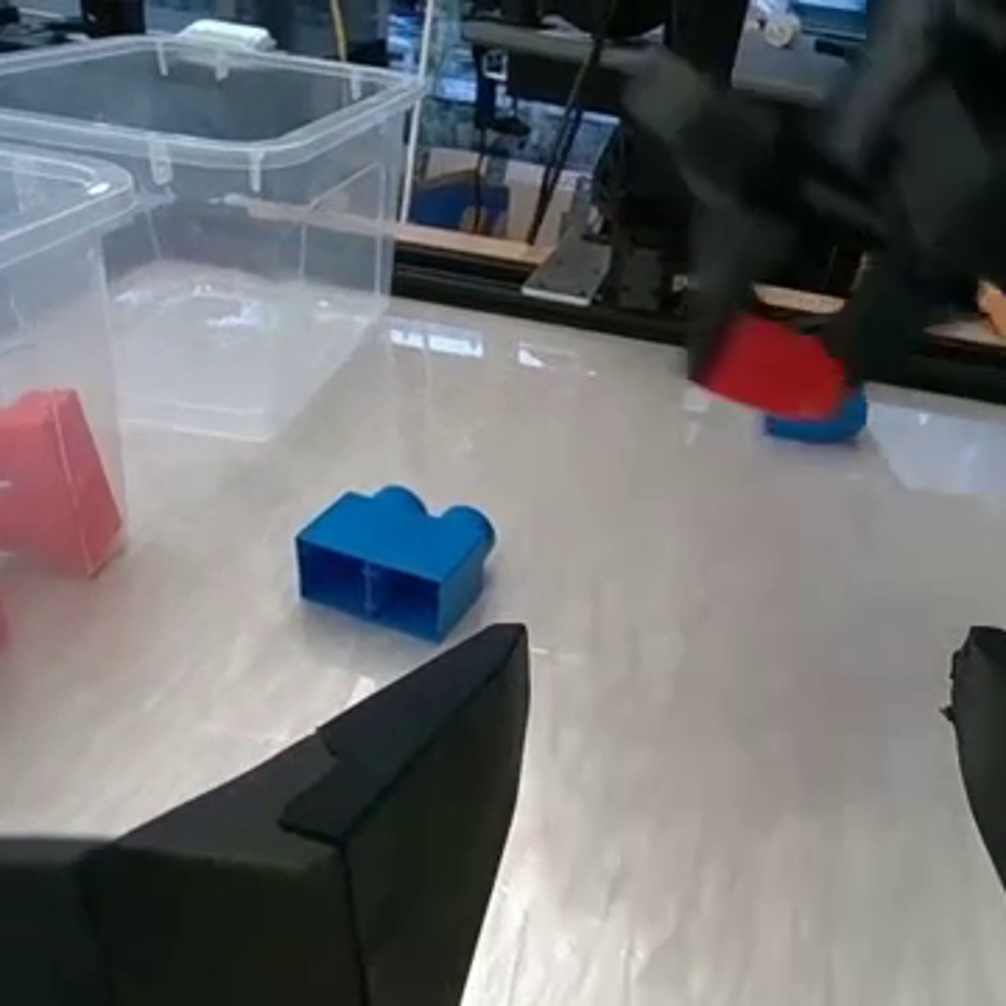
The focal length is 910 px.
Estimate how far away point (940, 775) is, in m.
0.326
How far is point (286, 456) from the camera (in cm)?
44.7
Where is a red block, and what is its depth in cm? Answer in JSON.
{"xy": [20, 445], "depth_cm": 30.4}
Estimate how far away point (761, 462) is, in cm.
50.7
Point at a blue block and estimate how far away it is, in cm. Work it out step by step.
Position in the image: (387, 557)
Edges: (303, 528), (482, 583)
Apparent span = sqrt((482 - 303)**2 + (583 - 528)**2) = 187 px
Real span ~ 7.2 cm
Distance from the camera = focal length * real span / apparent span = 910 * 7.2 / 187 = 35.0 cm
